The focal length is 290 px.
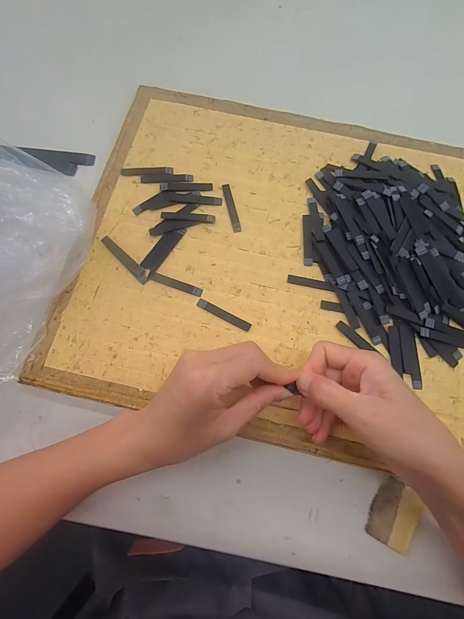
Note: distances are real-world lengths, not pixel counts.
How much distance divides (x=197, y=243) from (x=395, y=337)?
0.232 metres

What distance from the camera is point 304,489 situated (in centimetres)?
27.1

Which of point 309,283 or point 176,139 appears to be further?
point 176,139

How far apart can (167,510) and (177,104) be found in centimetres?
46.2

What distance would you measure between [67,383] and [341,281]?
0.964 feet

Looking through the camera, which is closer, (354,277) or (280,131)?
(354,277)

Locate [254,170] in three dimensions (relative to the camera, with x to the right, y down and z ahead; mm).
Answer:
(27, -167, 342)

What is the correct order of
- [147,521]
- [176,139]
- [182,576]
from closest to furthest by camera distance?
[147,521] → [182,576] → [176,139]

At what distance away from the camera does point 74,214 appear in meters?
0.284

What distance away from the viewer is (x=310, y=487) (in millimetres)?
272

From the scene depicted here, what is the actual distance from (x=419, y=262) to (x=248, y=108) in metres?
0.283

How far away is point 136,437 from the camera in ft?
0.723

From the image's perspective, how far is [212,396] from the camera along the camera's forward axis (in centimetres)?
19.7

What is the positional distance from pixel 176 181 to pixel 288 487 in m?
0.347

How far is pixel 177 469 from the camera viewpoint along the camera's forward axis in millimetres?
275

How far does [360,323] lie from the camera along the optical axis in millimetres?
296

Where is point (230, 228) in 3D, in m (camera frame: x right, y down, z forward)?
(-0.002, -0.091, 0.323)

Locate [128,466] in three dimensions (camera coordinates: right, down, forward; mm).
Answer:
(-80, 120, 219)

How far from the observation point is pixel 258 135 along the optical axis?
35.7 centimetres

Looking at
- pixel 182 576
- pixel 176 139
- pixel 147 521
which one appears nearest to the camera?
pixel 147 521

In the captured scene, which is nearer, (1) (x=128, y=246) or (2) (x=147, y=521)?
(2) (x=147, y=521)

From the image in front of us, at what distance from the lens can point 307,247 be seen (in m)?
0.316

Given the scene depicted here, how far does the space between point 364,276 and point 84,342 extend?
0.297 m
